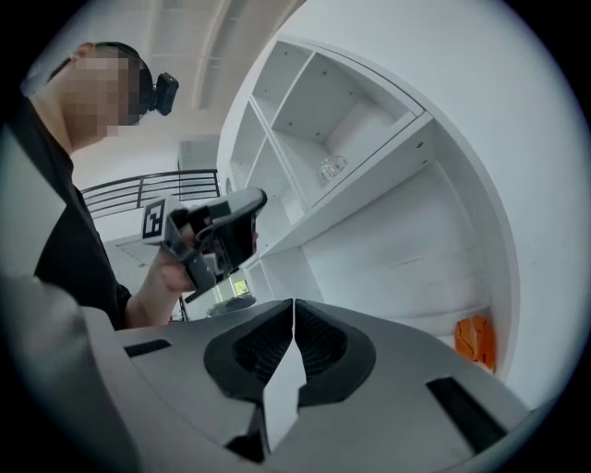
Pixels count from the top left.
Need the farther of the point at (399,129) and the point at (325,110) from the camera. Answer: The point at (325,110).
Work out how far the point at (385,313) is from the camera's viewpoint. Spell it out. Answer: Seventeen inches.
What's the difference between how far the point at (217,143) is and how far the point at (180,177) is from the camera? Spell it out. Answer: Thirty-eight inches.
Depth of the point at (302,181) from the viewer? Spell it out. Answer: Thirteen inches.
how far between the point at (376,200) and the point at (180,177)
Spell it out. Answer: One hundred thirty-two inches.
What's the depth of the point at (376,200) in this frame? Spell it out. Answer: Seventeen inches.
